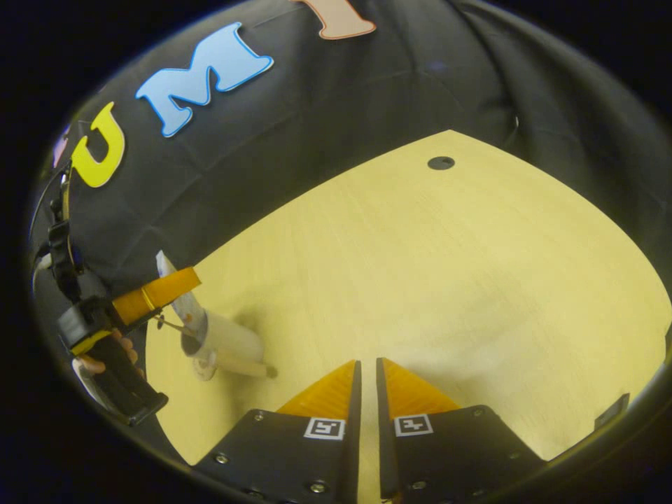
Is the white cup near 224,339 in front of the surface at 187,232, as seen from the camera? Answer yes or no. yes
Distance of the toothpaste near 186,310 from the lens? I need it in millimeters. 218 millimeters or so.
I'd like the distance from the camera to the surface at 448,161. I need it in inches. It's roughly 14.9 inches from the lens.
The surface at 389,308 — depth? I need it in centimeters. About 25.7 centimeters.
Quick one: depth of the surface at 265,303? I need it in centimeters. The camera is 36.1 centimeters from the surface at 265,303.
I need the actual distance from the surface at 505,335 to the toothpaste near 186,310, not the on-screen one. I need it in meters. It's about 0.359 meters.
